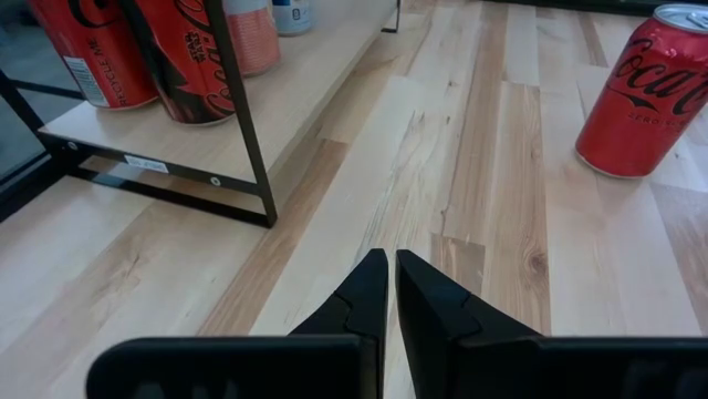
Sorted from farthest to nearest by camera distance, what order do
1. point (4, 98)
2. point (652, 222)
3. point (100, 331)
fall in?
point (4, 98), point (652, 222), point (100, 331)

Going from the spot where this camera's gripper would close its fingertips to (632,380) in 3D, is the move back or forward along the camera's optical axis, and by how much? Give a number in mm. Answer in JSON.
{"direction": "back", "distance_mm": 74}

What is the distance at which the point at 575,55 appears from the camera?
47.9cm

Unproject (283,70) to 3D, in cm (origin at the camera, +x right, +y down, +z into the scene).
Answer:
(-7.2, -13.0, 34.9)

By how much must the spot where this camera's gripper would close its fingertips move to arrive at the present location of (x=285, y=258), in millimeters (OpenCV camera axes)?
(-60, 20, 141)

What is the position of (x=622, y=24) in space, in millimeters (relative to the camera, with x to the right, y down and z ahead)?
(418, -281, 559)

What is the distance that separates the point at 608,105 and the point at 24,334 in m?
0.436

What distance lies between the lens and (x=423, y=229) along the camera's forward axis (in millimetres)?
270

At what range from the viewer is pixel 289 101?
12.21 inches

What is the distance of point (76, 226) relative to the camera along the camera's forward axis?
10.63 inches

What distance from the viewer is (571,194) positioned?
0.296 metres

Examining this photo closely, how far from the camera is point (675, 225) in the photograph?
0.897 ft

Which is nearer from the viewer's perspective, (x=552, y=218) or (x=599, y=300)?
(x=599, y=300)

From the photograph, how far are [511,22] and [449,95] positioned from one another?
0.264 metres

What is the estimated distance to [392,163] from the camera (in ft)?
1.057

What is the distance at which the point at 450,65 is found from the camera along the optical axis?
1.497 feet

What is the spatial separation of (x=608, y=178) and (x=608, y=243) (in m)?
0.078

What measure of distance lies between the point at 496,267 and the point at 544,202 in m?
0.085

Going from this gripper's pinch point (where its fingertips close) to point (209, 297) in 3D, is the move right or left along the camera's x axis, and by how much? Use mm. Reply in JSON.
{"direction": "left", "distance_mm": 105}

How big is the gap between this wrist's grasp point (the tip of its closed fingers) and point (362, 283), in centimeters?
3.0

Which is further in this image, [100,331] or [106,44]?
[106,44]

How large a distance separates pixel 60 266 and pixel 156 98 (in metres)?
0.145

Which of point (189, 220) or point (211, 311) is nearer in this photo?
point (211, 311)

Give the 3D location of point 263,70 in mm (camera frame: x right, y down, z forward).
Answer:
(-89, -126, 339)

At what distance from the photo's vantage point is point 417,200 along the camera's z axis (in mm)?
291

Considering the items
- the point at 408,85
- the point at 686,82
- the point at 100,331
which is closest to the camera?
the point at 100,331

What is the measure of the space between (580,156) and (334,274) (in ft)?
0.843
